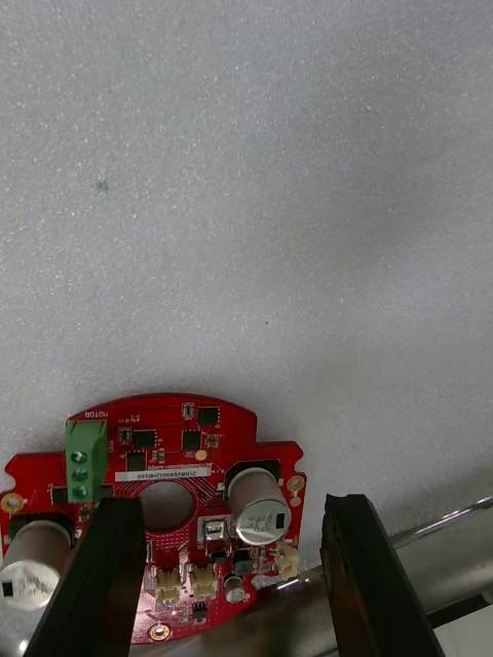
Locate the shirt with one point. This photo doesn't show any shirt.
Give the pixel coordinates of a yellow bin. This photo doesn't show any yellow bin.
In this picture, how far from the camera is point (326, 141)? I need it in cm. Maybe 9.8 cm.
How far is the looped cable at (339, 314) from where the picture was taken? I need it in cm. I can't see the looped cable here.
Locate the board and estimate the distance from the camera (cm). (175, 472), 12.1 cm
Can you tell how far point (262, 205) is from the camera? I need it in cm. Depth: 10.2 cm.
